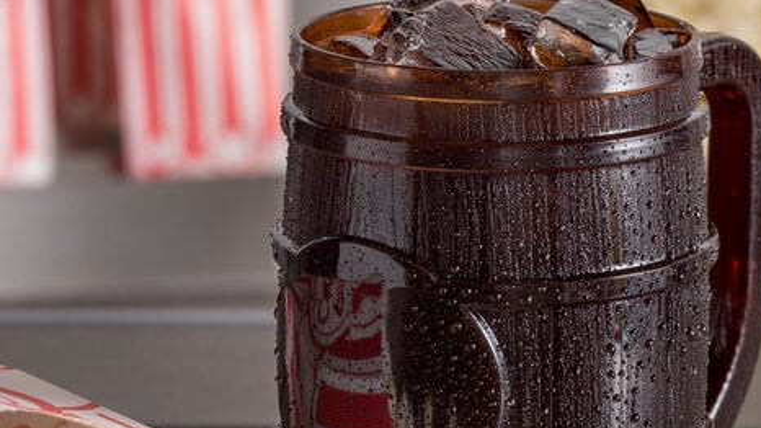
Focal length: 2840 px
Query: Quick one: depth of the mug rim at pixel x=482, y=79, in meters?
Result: Measured from the camera, the mug rim at pixel x=482, y=79 is 0.592m away.
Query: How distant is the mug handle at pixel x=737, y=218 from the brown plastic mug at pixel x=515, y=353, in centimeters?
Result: Taking depth into account, the brown plastic mug at pixel x=515, y=353 and the mug handle at pixel x=737, y=218 are 10.4cm apart.
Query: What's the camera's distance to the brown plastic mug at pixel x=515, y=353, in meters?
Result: The brown plastic mug at pixel x=515, y=353 lies at roughly 0.604m from the camera.
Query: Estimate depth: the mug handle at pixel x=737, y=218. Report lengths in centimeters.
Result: From where the picture was taken, the mug handle at pixel x=737, y=218 is about 68.6cm away.
